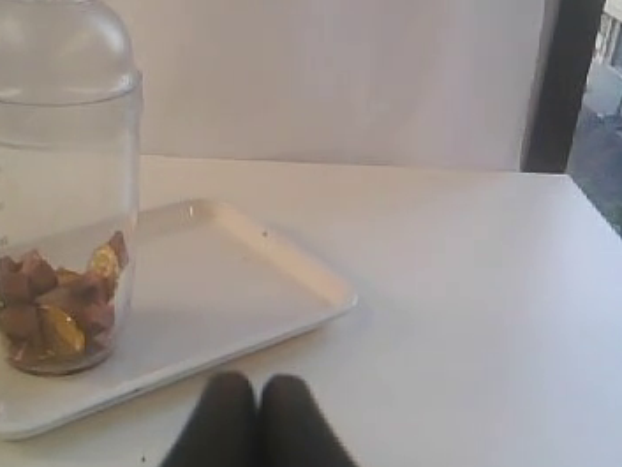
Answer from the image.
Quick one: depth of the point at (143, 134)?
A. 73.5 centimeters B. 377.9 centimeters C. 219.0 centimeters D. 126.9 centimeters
A.
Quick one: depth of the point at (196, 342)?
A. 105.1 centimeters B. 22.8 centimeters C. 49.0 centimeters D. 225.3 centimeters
C.
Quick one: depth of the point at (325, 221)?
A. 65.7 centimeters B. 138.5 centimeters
A.
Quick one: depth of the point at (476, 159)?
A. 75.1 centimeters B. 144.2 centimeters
A.
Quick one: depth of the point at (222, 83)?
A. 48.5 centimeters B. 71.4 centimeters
B.
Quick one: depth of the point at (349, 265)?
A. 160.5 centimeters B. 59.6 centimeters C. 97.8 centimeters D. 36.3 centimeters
B.
